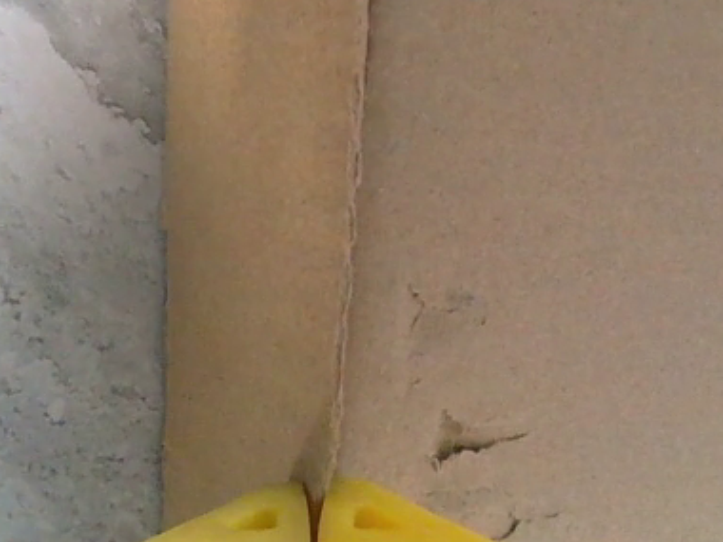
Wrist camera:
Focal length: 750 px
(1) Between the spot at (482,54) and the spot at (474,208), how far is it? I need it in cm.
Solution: 1.8cm
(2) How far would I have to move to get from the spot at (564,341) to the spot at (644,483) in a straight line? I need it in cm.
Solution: 3.8cm
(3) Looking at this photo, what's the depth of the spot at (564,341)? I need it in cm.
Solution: 10.7cm
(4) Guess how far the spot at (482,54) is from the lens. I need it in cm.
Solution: 8.8cm
